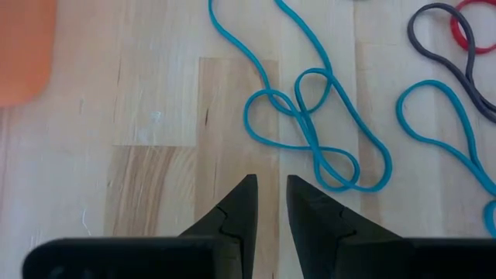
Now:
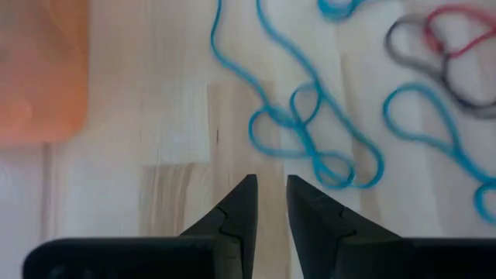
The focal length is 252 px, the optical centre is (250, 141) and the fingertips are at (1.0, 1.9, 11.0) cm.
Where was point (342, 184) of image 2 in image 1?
[344, 184]
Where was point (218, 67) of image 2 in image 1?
[214, 38]
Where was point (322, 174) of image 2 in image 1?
[322, 171]
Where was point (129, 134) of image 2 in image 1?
[99, 105]
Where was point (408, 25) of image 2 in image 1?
[435, 12]
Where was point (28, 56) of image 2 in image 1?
out of view
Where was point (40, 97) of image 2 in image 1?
out of view
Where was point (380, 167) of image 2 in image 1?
[387, 170]
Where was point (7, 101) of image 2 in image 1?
out of view
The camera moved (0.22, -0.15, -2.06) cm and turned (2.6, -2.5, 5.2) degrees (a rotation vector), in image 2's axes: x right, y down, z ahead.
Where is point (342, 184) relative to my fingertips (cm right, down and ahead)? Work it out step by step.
In image 1: (344, 184)
Lens distortion: small
With the camera's turn undone = (344, 184) rotated by (-2.6, 2.5, -5.2) degrees = (362, 187)
Disparity in x = 362 - 342 = 20 px
Pixels from centre = 362 - 250 = 112 px
Depth = (focal length · move right - pixels from centre · move ahead) / disparity = (252 · 0.22 - 112 · (-2.06)) / 20 = (55.44 - (-230.72)) / 20 = 286.16 / 20 = 14.3 cm
Right of the camera = (x - centre x) · depth / focal length = (342 - 250) · 14.3 / 252 = 5.2 cm
Down from the camera = (y - centre y) · depth / focal length = (184 - 141) · 14.3 / 252 = 2.4 cm
Offset = (right, down, depth) - fingertips = (5.2, 2.4, 14.3) - (1.0, 1.9, 11.0) = (4.2, 0.5, 3.3) cm
Between the fingers? no
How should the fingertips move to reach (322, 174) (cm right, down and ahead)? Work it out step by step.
In image 1: (322, 171)
Lens distortion: small
With the camera's turn undone = (322, 171) rotated by (-2.6, 2.5, -5.2) degrees = (338, 176)
Disparity in x = 338 - 322 = 16 px
Pixels from centre = 338 - 250 = 88 px
Depth = (focal length · move right - pixels from centre · move ahead) / disparity = (252 · 0.22 - 88 · (-2.06)) / 16 = (55.44 - (-181.28)) / 16 = 236.72 / 16 = 14.8 cm
Right of the camera = (x - centre x) · depth / focal length = (322 - 250) · 14.8 / 252 = 4.2 cm
Down from the camera = (y - centre y) · depth / focal length = (174 - 141) · 14.8 / 252 = 1.9 cm
Offset = (right, down, depth) - fingertips = (4.2, 1.9, 14.8) - (1.0, 1.9, 11.0) = (3.2, 0.0, 3.8) cm
Between the fingers? no
